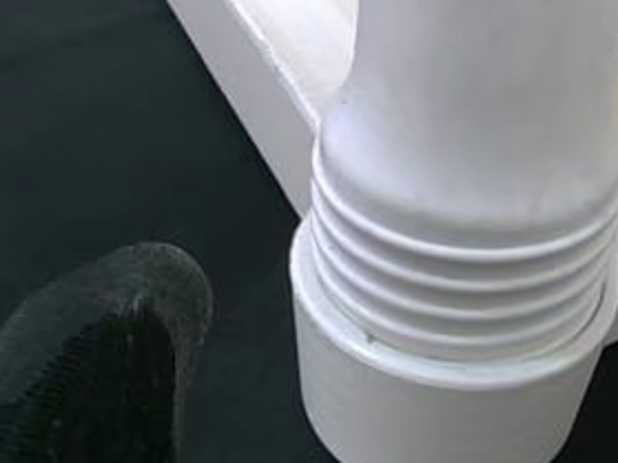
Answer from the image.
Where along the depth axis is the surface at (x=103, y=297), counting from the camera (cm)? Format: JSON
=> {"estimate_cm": 8}
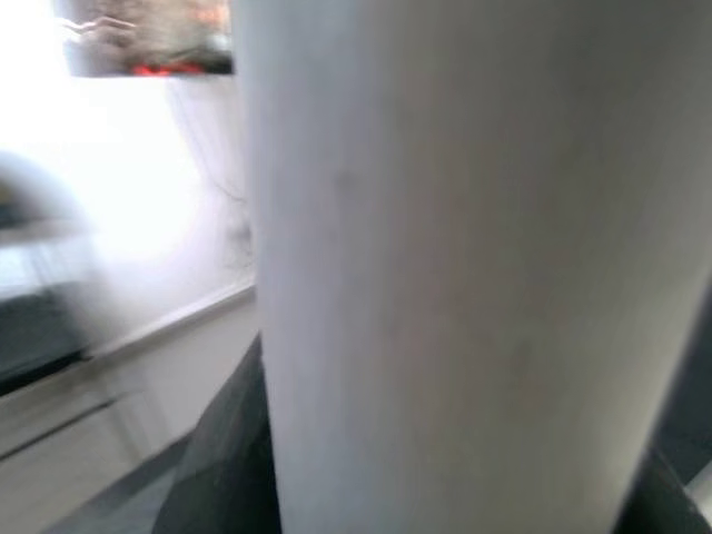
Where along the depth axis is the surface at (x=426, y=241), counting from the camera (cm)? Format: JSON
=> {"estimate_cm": 5}
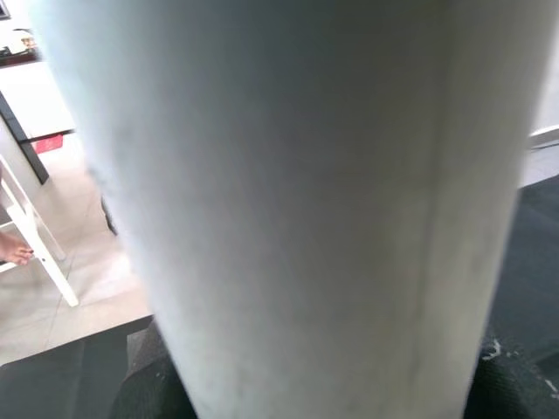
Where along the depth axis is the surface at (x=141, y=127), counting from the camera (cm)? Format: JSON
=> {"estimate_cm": 5}
